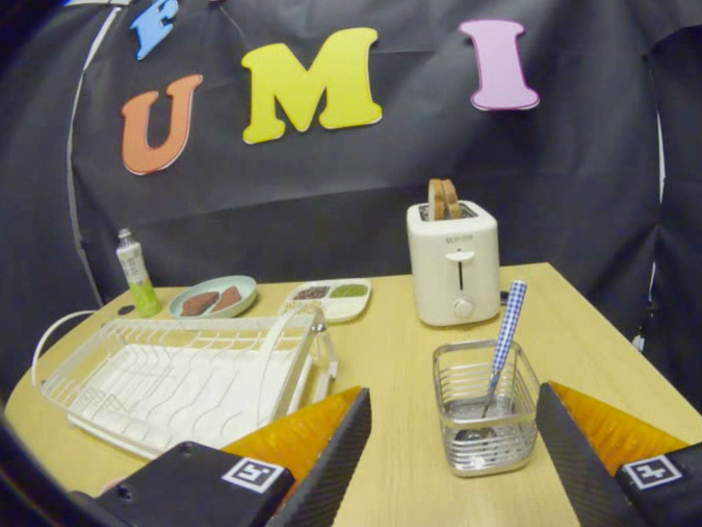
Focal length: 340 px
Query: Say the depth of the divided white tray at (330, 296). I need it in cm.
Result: 61.0
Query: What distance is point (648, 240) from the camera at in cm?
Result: 60.0
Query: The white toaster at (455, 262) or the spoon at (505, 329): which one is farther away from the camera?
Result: white toaster
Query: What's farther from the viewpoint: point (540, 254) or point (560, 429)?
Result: point (540, 254)
